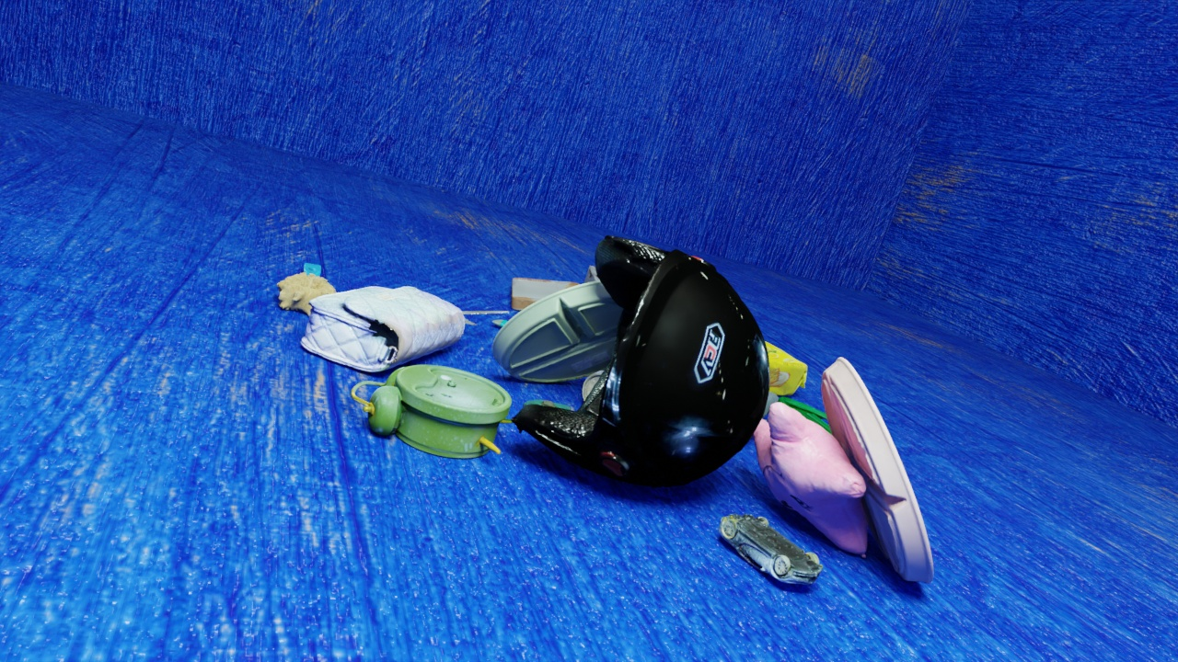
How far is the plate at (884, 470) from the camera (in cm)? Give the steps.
Endpoints: (832, 363), (924, 582)
Real size ≈ 23.5 cm
Apparent size = √((924 - 832)² + (582 - 363)²) = 238 px
Focal length ≈ 840 px
Distance from the camera = focal length · real size / apparent size = 840 · 23.5 / 238 = 82.9 cm
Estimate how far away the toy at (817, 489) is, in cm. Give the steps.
Endpoints: (753, 433), (867, 520)
Real size ≈ 14.5 cm
Apparent size = √((867 - 753)² + (520 - 433)²) = 143 px
Distance from the camera = focal length · real size / apparent size = 840 · 14.5 / 143 = 85.2 cm
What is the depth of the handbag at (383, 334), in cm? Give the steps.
Endpoints: (305, 327), (463, 331)
Real size ≈ 19.3 cm
Apparent size = √((463 - 305)² + (331 - 327)²) = 158 px
Distance from the camera = focal length · real size / apparent size = 840 · 19.3 / 158 = 102.6 cm
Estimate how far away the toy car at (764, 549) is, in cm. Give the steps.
Endpoints: (722, 517), (814, 581)
Real size ≈ 10.2 cm
Apparent size = √((814 - 722)² + (581 - 517)²) = 112 px
Distance from the camera = focal length · real size / apparent size = 840 · 10.2 / 112 = 76.5 cm
